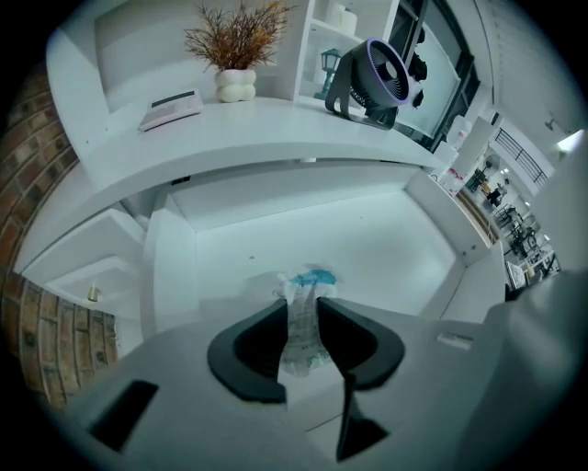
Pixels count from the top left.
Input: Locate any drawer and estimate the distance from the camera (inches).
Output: x=377, y=258, 7.7 in
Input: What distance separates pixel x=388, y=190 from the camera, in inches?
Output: 11.8
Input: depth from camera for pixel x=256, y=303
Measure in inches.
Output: 5.7
